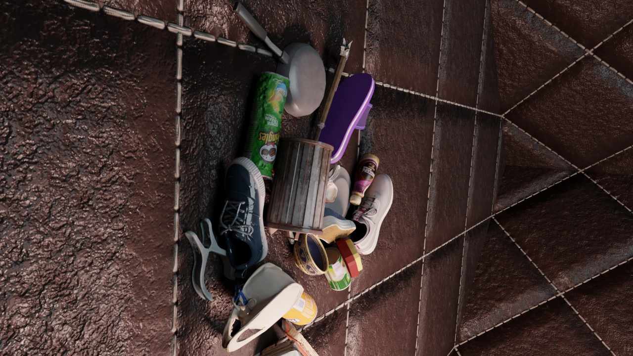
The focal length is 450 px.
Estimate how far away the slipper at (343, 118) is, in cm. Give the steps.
Opposite edges: (364, 73), (331, 163)
Physical size across the view ≈ 26.1 cm
Size in the image = √((364 − 331)² + (163 − 73)²) = 96 px
Depth = focal length × physical size ÷ size in the image = 450 × 26.1 ÷ 96 = 122.3 cm
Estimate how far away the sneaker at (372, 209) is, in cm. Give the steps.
Opposite edges: (386, 173), (357, 251)
Physical size across the view ≈ 25.5 cm
Size in the image = √((386 − 357)² + (251 − 173)²) = 83 px
Depth = focal length × physical size ÷ size in the image = 450 × 25.5 ÷ 83 = 138.3 cm
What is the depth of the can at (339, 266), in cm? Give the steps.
Opposite edges: (326, 248), (344, 289)
Physical size across the view ≈ 13.0 cm
Size in the image = √((344 − 326)² + (289 − 248)²) = 45 px
Depth = focal length × physical size ÷ size in the image = 450 × 13.0 ÷ 45 = 130.0 cm
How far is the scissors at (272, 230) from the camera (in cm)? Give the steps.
Opposite edges: (270, 183), (293, 244)
Physical size across the view ≈ 15.4 cm
Size in the image = √((293 − 270)² + (244 − 183)²) = 65 px
Depth = focal length × physical size ÷ size in the image = 450 × 15.4 ÷ 65 = 106.6 cm
